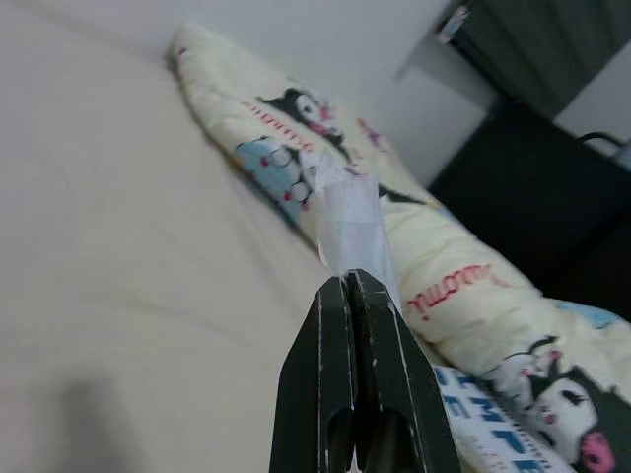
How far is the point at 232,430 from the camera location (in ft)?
0.918

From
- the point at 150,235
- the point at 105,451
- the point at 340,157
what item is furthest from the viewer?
the point at 340,157

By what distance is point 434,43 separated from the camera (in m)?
1.006

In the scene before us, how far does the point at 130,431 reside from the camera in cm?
24.1

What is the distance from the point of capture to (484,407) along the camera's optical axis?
0.447 m

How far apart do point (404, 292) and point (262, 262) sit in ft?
0.596

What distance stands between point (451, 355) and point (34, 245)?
442 mm

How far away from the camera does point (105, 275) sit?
314 mm

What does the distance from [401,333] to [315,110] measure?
821 mm

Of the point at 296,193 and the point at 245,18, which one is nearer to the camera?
the point at 296,193

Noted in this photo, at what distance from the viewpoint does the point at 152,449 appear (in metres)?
0.240

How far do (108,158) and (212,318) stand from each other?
0.220 meters

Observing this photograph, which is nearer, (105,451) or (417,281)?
(105,451)

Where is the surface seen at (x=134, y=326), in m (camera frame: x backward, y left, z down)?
(-0.296, 0.135, 0.068)

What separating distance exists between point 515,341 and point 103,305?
0.427 m

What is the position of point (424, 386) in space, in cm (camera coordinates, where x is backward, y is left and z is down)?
(-7.0, -1.9, 2.7)

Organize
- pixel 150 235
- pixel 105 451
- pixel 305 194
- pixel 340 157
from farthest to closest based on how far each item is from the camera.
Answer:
1. pixel 340 157
2. pixel 305 194
3. pixel 150 235
4. pixel 105 451

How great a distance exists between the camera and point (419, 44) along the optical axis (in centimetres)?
98.7

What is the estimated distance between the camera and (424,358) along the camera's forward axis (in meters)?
0.075

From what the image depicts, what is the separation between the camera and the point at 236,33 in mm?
799

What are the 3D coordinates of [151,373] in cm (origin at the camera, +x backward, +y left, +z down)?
(-27.6, 11.5, 9.6)

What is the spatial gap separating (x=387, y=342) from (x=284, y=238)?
0.444 meters

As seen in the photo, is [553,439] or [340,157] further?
[340,157]
